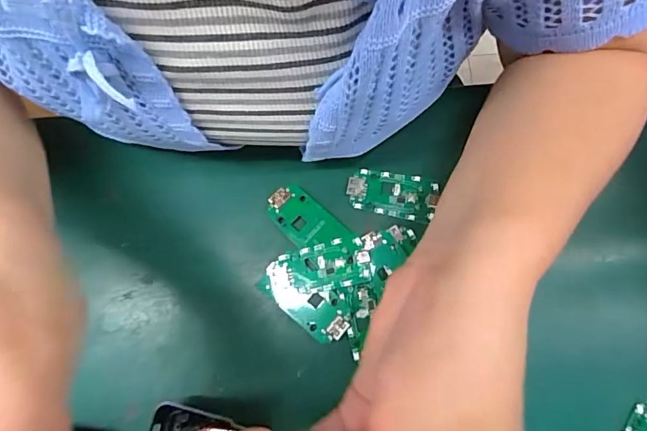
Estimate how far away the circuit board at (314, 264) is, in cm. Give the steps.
Opposite edges: (266, 273), (363, 248)
Physical size ~ 6.6 cm
Size in pixels = sqrt((363 - 266)**2 + (273 - 248)**2) = 100 px
Focal length ~ 440 px
Distance = focal length * physical size / size in pixels = 440 * 6.6 / 100 = 29.0 cm
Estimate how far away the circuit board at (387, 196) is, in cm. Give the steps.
Opposite edges: (346, 184), (437, 203)
Physical size ~ 6.5 cm
Size in pixels = sqrt((437 - 346)**2 + (203 - 184)**2) = 93 px
Distance = focal length * physical size / size in pixels = 440 * 6.5 / 93 = 30.8 cm
